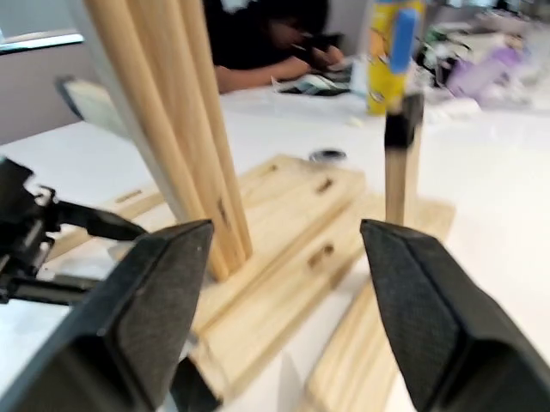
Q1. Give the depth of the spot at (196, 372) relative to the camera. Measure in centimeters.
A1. It's about 15.5 centimeters away.

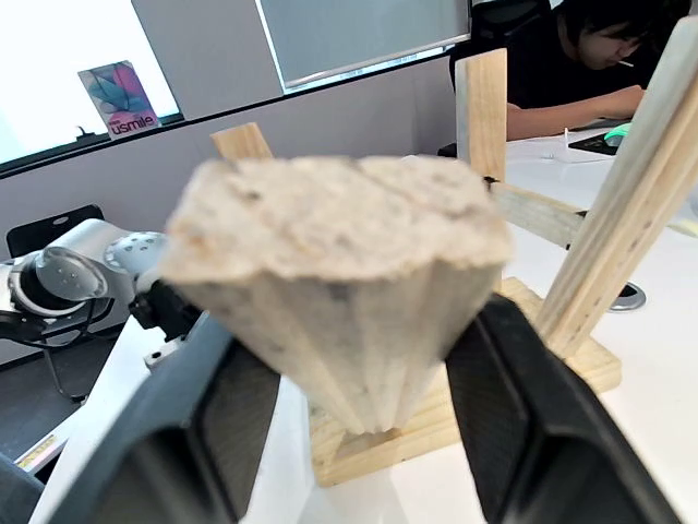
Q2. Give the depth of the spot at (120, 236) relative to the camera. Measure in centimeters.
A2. It's about 30.2 centimeters away.

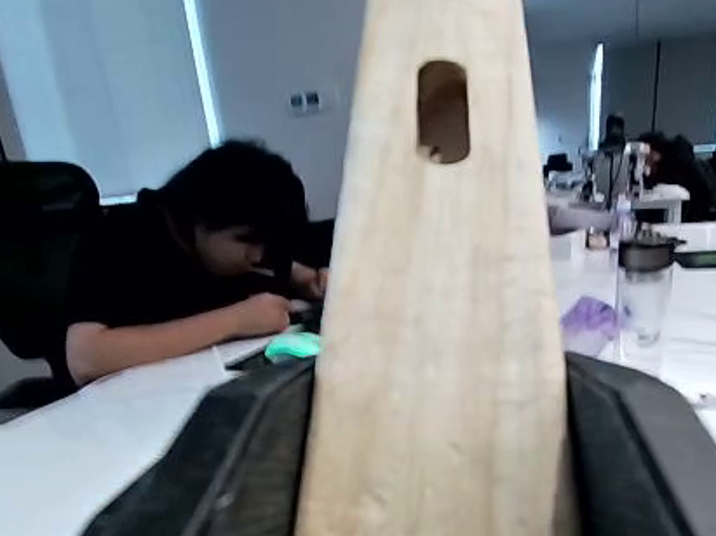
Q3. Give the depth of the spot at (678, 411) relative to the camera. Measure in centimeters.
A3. It's about 5.9 centimeters away.

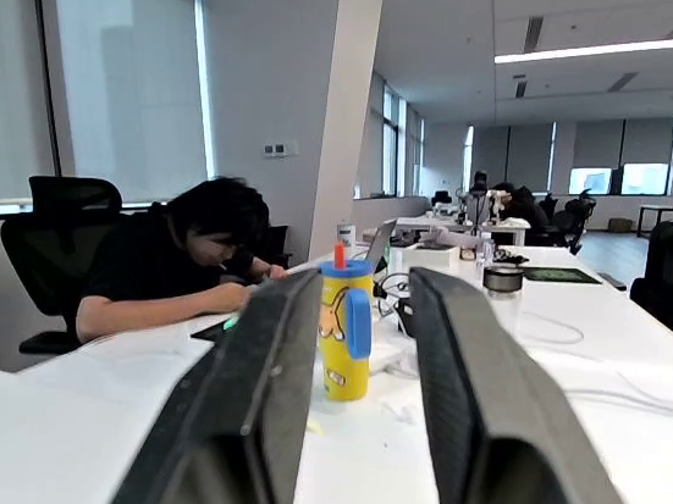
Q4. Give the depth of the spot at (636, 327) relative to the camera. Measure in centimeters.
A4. It's about 81.7 centimeters away.

